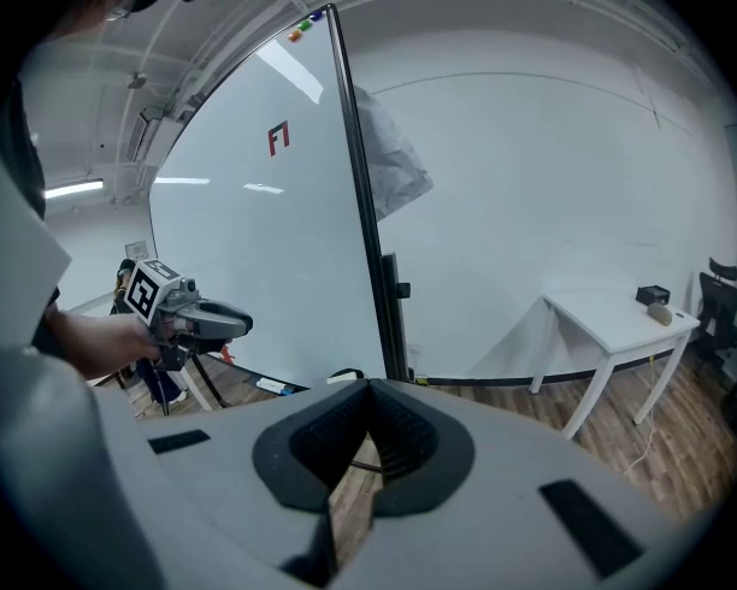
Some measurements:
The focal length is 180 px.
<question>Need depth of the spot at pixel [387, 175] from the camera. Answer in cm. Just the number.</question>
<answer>24.9</answer>
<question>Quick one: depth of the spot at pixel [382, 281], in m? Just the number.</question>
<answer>0.272</answer>
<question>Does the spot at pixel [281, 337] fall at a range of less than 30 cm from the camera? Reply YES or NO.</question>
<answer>NO.</answer>
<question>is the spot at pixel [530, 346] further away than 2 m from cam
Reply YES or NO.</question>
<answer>NO.</answer>
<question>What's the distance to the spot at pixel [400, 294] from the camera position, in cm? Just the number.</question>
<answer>26.8</answer>
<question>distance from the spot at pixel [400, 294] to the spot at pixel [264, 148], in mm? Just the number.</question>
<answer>373</answer>
